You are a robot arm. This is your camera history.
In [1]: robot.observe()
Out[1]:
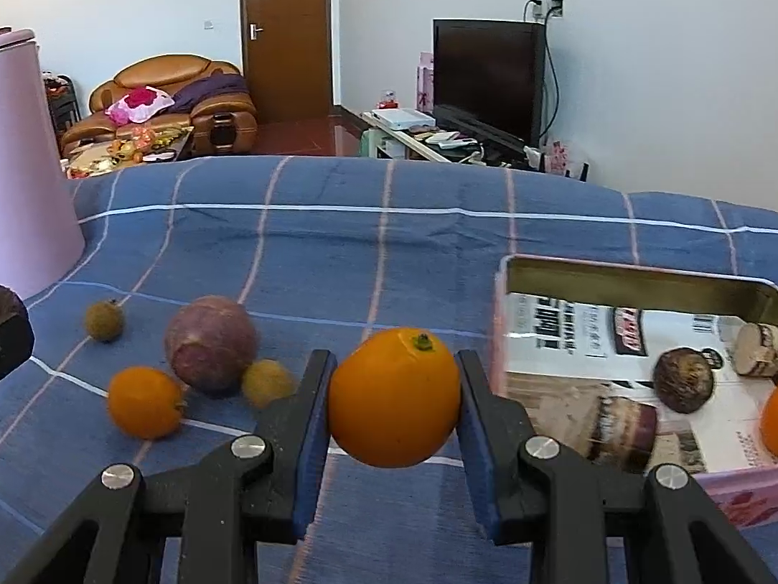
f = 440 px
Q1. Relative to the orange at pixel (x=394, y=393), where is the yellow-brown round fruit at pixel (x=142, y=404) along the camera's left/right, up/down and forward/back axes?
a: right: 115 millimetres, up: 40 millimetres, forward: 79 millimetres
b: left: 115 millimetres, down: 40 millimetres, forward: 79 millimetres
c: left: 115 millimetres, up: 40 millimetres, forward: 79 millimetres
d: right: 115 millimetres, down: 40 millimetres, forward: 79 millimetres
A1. b: left: 115 millimetres, down: 40 millimetres, forward: 79 millimetres

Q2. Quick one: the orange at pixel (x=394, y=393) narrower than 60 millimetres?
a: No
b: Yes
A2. b: Yes

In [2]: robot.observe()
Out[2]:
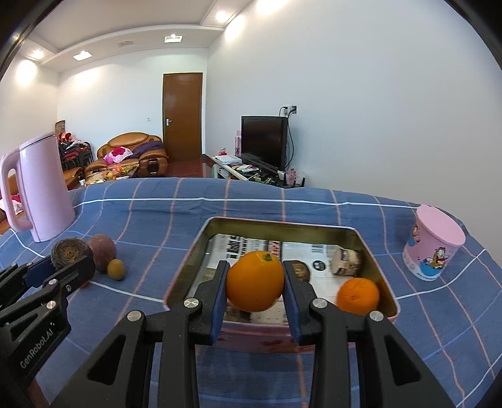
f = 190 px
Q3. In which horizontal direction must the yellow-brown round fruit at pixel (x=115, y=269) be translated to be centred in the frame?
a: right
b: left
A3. a: right

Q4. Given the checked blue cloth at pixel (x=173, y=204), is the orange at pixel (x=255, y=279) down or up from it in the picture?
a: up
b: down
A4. b: down

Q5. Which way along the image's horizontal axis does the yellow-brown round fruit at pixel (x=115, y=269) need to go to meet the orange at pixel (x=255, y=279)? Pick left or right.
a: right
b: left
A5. a: right

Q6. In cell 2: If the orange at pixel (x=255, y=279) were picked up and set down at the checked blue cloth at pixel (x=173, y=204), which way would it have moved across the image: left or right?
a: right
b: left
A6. b: left

